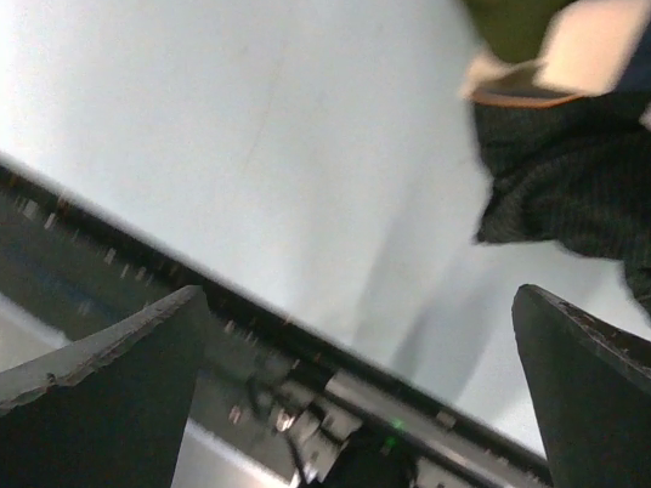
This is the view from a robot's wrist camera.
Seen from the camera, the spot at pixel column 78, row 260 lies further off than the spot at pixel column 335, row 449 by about 0.082 m.
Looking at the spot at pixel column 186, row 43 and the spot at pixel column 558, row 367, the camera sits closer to the spot at pixel column 558, row 367.
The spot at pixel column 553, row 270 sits 0.341 m from the camera.
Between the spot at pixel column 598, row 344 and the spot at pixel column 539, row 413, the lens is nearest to the spot at pixel column 598, row 344.
